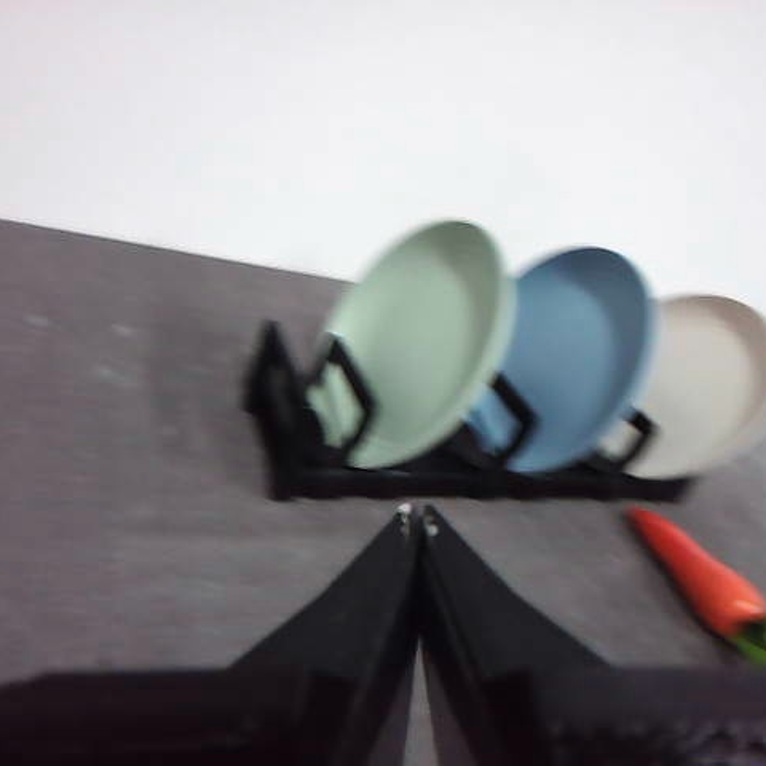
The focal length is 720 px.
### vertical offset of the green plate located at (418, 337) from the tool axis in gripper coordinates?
Down: 9.0 cm.

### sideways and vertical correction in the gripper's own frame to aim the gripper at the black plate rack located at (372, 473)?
Left: 3.3 cm and down: 17.3 cm.

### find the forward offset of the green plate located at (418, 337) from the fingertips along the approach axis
42.1 cm.

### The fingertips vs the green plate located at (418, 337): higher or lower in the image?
Lower.

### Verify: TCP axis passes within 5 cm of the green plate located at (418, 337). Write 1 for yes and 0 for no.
0

